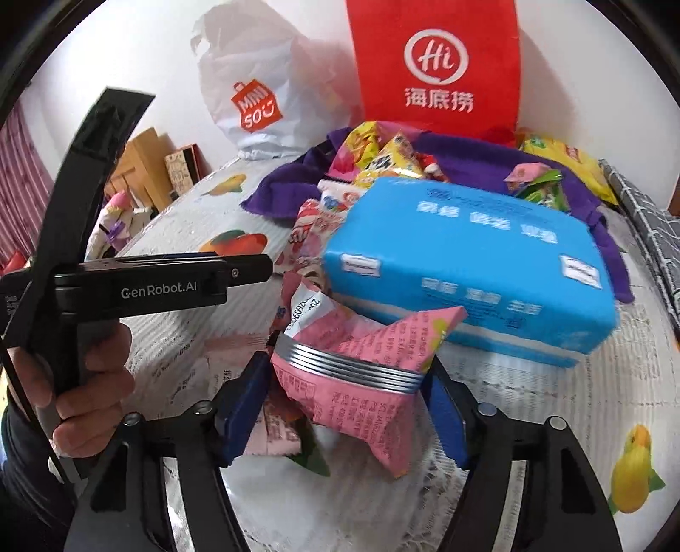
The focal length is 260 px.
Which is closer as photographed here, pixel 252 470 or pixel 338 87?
pixel 252 470

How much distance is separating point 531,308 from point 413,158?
158mm

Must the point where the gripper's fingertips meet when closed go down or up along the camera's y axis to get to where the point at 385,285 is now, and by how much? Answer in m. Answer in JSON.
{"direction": "up", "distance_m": 0.038}

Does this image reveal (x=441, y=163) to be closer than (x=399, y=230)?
No

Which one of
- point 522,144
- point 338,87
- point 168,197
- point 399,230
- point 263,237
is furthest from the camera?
point 168,197

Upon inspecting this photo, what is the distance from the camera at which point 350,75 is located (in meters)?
0.358

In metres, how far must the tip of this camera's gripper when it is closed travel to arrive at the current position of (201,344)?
0.108

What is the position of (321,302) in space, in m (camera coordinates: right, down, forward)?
(-0.009, 0.005, 0.100)

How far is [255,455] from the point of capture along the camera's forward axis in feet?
0.344

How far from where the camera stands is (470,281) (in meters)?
0.101

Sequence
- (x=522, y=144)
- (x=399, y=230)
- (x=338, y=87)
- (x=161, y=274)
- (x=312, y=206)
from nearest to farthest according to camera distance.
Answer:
(x=161, y=274) < (x=399, y=230) < (x=312, y=206) < (x=522, y=144) < (x=338, y=87)

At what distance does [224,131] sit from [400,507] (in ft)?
1.841

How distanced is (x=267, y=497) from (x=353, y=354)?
0.084m

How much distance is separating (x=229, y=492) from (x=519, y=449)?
0.127 m

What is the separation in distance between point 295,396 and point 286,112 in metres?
0.395

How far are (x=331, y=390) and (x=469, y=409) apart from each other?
0.158 feet

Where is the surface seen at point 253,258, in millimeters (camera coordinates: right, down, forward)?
(-58, -19, 157)

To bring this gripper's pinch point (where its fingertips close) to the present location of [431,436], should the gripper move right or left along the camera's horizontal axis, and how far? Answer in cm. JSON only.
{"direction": "right", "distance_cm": 4.1}

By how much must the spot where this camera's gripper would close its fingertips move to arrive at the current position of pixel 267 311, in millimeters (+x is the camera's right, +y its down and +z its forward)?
(-55, -20, 47)

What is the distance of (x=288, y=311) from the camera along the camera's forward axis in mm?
104

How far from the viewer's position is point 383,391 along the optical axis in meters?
0.085

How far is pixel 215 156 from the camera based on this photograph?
0.643 meters

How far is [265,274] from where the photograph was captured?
168mm

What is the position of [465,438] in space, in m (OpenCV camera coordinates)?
(0.035, 0.043, 0.061)

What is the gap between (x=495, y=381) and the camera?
0.120m

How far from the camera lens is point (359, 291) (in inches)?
5.30

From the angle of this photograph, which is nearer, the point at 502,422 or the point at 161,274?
the point at 502,422
